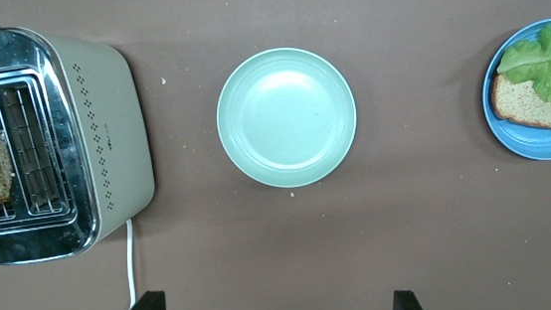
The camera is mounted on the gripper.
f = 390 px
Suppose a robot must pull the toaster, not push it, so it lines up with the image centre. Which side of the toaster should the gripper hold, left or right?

right

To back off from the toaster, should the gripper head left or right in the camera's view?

right

